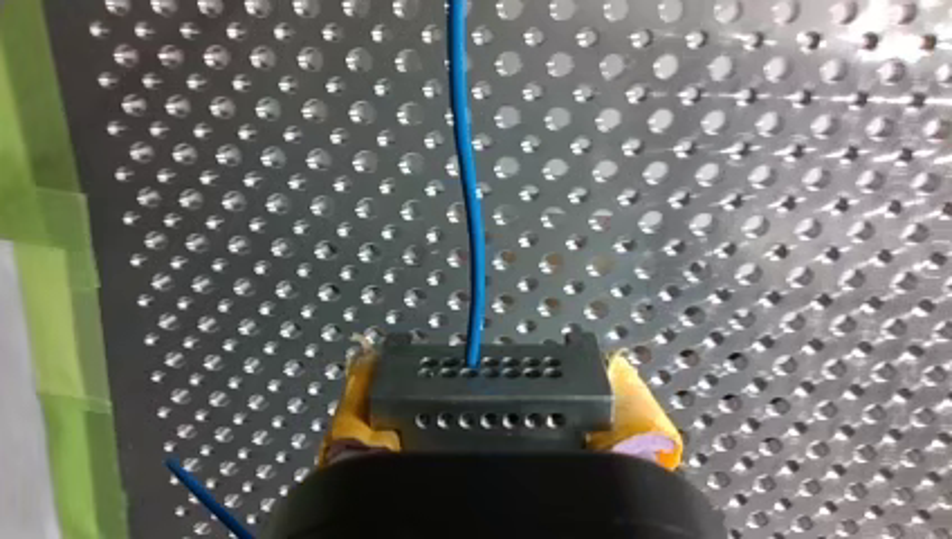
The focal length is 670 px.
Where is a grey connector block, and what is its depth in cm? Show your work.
Pixel: (526, 403)
Endpoints: (371, 391), (609, 391)
Size in pixels = 609 - 371 = 238 px
True size ≈ 4.1 cm
Depth = focal length × true size / size in pixels = 670 × 4.1 / 238 = 11.5 cm
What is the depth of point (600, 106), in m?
0.265
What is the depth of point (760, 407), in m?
0.299
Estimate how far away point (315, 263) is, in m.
0.303
